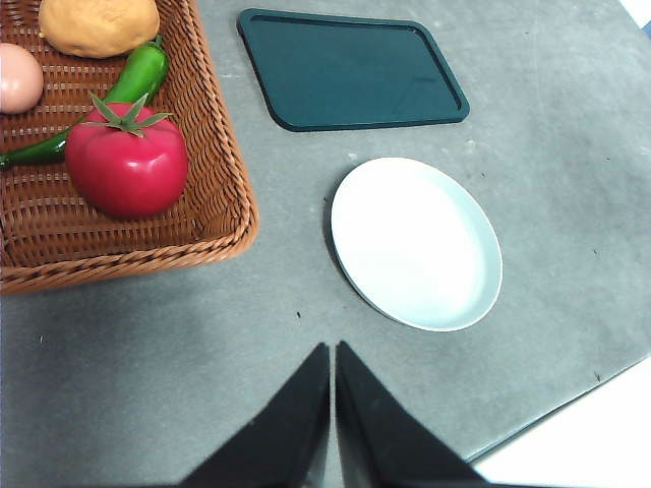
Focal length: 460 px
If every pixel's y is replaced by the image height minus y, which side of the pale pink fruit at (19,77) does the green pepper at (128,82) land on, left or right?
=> right
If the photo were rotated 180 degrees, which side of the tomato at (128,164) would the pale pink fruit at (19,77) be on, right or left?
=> right
